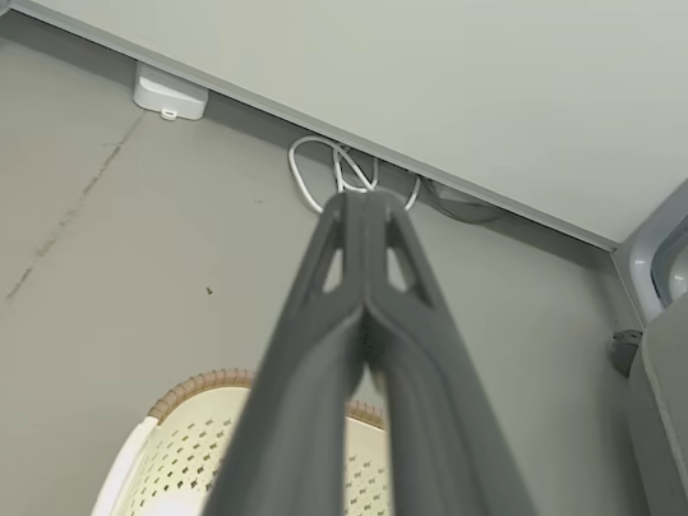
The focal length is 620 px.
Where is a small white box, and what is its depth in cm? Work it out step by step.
Location: (164, 93)
Edges: (135, 83), (204, 111)
Size in pixels = sqrt((204 - 135)^2 + (111 - 83)^2) = 74 px
True size ≈ 9.3 cm
Distance = focal length * true size / size in pixels = 620 * 9.3 / 74 = 77.9 cm
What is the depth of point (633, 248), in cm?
94.9
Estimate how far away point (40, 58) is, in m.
0.798
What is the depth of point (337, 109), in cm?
82.8
